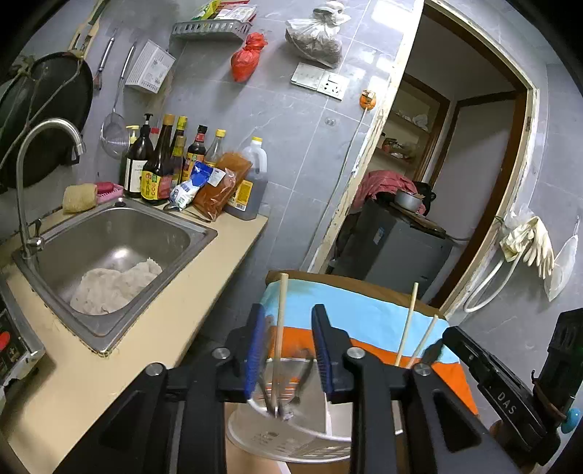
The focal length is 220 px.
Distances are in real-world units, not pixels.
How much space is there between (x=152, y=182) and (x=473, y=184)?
169.3cm

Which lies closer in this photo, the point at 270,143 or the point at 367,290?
the point at 367,290

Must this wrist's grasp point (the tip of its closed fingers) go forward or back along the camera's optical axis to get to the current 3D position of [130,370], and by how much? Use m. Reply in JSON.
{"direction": "forward", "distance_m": 0.064}

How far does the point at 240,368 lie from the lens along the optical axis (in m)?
0.070

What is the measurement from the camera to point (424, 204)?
156.9 cm

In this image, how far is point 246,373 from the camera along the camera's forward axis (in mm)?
68

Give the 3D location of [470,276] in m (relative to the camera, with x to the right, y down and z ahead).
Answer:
(0.837, 0.100, 0.776)

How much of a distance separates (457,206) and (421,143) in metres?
0.840

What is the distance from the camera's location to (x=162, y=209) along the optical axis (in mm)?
562

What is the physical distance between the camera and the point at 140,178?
0.526m

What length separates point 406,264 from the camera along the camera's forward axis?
1.179 m

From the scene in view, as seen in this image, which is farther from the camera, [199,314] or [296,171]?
[296,171]

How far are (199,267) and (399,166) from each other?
80.17 inches

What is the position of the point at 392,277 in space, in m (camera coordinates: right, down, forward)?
(0.617, 0.137, 1.224)

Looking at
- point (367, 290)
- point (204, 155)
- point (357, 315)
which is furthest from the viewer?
point (204, 155)

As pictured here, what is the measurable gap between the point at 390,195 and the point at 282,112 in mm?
1193

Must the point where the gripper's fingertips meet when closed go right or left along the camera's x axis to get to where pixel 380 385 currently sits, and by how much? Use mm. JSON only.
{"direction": "right", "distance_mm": 29}

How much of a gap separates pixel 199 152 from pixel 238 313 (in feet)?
2.238

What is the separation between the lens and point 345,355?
7.5 cm

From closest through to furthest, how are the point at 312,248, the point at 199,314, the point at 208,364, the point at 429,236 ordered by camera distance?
the point at 208,364 < the point at 199,314 < the point at 312,248 < the point at 429,236

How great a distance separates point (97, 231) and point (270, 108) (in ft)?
2.064

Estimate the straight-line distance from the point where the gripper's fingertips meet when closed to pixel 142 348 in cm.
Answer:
23.0

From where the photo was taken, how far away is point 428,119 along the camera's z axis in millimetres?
1508

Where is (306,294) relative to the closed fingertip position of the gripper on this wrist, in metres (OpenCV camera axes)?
(0.037, 0.046, 0.312)

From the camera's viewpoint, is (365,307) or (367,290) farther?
(367,290)

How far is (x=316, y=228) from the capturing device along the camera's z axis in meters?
0.769

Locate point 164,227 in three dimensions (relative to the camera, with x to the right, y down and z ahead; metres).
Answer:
(-0.323, -0.070, 0.524)
